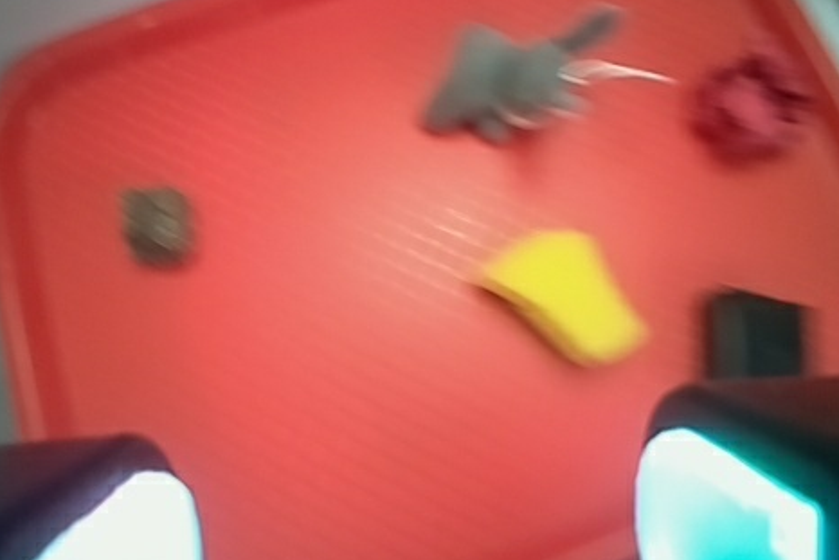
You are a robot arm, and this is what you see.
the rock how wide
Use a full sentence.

The real-world width of the rock is close to 1.3 inches.

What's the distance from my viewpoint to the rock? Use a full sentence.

From the lens, the rock is about 10.5 inches away.

